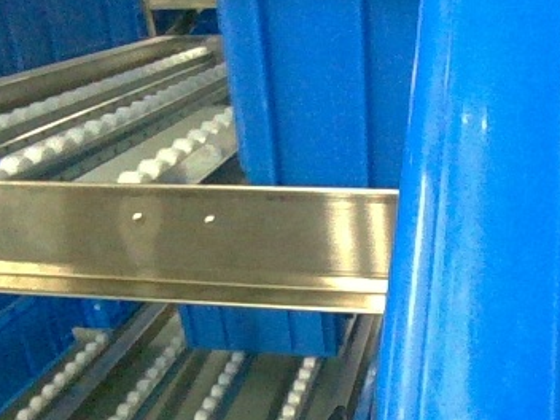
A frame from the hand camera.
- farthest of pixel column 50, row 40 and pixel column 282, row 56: pixel column 50, row 40
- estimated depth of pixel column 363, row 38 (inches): 17
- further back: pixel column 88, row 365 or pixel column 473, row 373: pixel column 88, row 365
